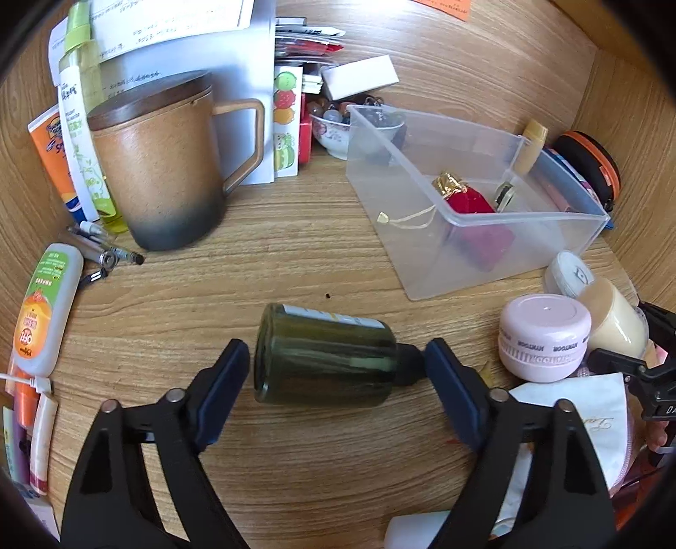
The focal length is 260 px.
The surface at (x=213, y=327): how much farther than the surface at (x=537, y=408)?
0.076m
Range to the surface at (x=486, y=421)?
0.060m
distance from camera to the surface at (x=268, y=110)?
0.173m
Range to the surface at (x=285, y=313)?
0.101m
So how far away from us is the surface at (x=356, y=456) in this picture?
0.102m
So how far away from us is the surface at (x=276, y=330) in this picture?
0.094m
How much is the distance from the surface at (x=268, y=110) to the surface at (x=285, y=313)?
0.167m
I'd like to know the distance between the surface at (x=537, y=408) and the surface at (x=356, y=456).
0.084m
